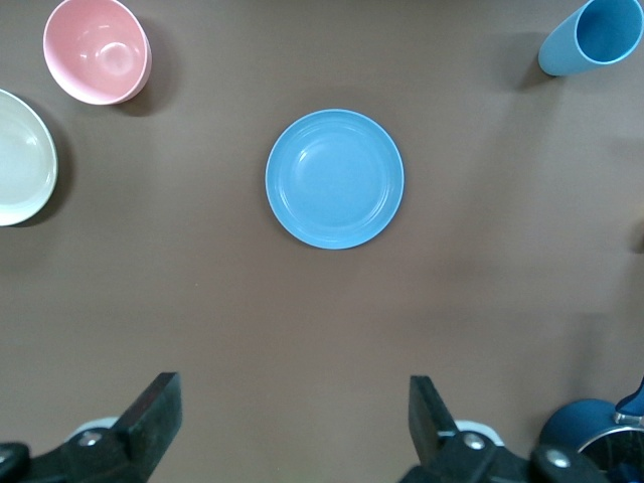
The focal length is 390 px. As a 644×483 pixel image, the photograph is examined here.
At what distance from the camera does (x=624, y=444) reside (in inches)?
21.76

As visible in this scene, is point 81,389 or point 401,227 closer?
point 401,227

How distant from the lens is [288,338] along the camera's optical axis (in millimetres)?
627

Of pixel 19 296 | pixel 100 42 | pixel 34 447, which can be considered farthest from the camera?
pixel 34 447

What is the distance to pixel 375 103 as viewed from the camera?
1.848 feet

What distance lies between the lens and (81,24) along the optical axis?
0.52 metres

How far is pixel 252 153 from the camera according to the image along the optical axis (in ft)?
1.90

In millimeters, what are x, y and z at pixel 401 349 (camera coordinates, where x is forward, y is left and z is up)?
(627, -125, -172)

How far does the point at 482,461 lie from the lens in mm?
96

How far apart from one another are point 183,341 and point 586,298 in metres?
0.65

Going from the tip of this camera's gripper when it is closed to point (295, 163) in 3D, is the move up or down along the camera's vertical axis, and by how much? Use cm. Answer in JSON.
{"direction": "up", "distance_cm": 17.6}

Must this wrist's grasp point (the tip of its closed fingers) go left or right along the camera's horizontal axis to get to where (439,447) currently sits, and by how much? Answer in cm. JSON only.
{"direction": "right", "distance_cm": 4.4}

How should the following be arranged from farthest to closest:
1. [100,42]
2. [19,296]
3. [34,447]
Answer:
[34,447] > [19,296] > [100,42]

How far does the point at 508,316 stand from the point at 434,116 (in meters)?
0.33

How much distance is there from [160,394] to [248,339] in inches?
20.16

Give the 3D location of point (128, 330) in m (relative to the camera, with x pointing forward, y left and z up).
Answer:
(0.629, 0.319, -0.142)

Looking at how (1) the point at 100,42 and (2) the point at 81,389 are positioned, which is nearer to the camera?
(1) the point at 100,42

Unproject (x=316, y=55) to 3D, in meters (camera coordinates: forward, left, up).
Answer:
(0.553, 0.012, 0.267)

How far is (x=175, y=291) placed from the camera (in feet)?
2.02

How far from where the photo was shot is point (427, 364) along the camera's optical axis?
2.070 feet

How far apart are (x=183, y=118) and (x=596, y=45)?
0.58 metres

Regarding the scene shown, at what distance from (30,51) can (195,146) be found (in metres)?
0.27

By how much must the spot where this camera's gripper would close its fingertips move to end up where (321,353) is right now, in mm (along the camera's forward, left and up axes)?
(467, -6, -119)

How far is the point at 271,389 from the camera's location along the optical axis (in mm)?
643

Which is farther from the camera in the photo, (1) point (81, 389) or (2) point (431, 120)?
(1) point (81, 389)

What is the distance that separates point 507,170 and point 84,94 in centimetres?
61.1

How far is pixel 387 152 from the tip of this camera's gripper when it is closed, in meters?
0.45
